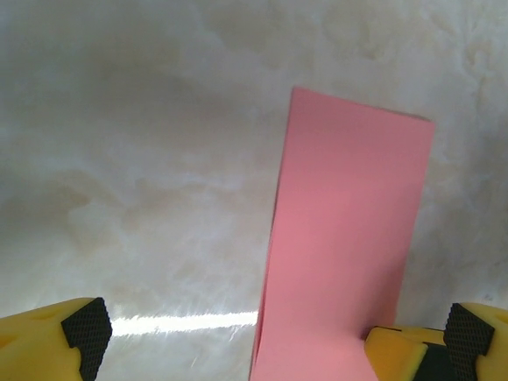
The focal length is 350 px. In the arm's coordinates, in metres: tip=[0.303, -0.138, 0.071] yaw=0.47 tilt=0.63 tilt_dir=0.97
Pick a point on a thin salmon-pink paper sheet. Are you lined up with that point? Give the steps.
Thin salmon-pink paper sheet: pixel (355, 158)
Spot straight below the gripper: (201, 254)
Error right in the image ≈ 0.083 m
Error up in the image ≈ 0.037 m
Image right, in the arm's axes = (cos(yaw), sin(yaw)) = (cos(0.47), sin(0.47)) = (0.892, 0.453)
Image up, in the arm's axes = (-sin(yaw), cos(yaw)) = (-0.453, 0.892)
Move = error right · image right + error up · image up = 0.083 · (0.892, 0.453) + 0.037 · (-0.453, 0.892) = (0.057, 0.071) m
Target = tip + move = (0.303, -0.138) + (0.057, 0.071) = (0.360, -0.067) m
Distance to move = √(0.057² + 0.071²) = 0.091 m
Lined up (within 0.02 m)? 0.091 ≥ 0.02, so no
